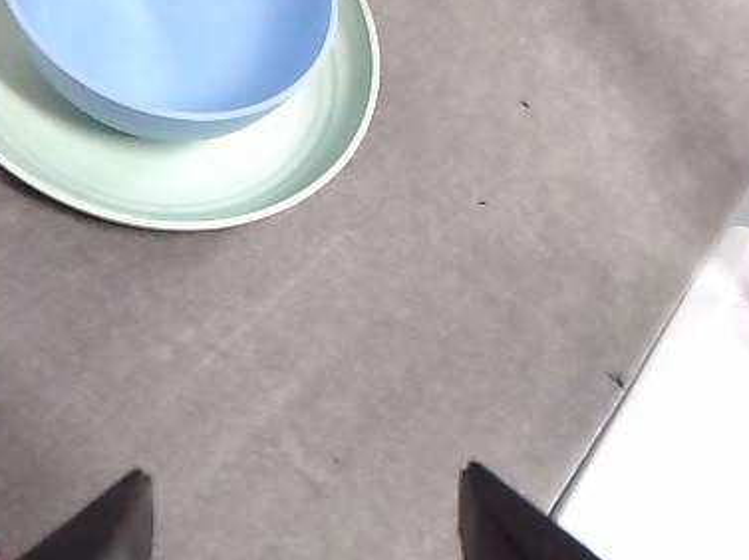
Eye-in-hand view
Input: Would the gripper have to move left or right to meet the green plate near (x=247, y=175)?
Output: That's left.
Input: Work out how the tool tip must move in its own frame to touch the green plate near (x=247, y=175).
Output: The gripper should go 29 millimeters to the left, 27 millimeters down and 287 millimeters forward.
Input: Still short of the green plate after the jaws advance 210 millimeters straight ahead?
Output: Yes
